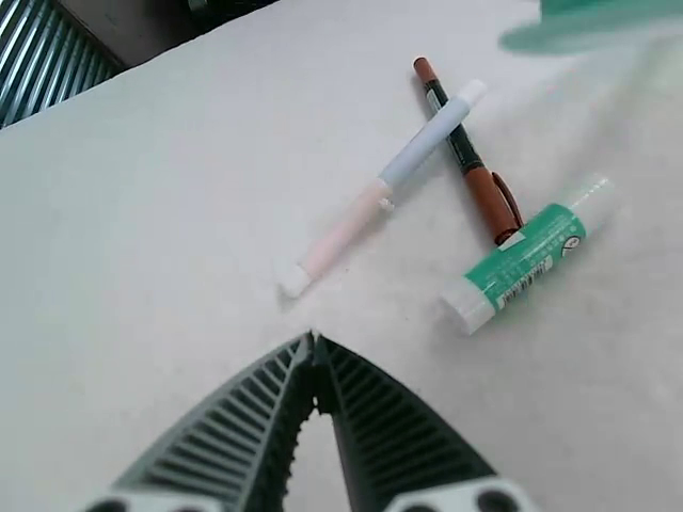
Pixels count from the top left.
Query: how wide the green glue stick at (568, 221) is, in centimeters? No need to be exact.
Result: Roughly 2 centimeters.
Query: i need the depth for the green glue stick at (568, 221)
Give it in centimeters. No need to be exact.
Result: Roughly 18 centimeters.
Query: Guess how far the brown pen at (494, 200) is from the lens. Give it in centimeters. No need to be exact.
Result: Roughly 20 centimeters.
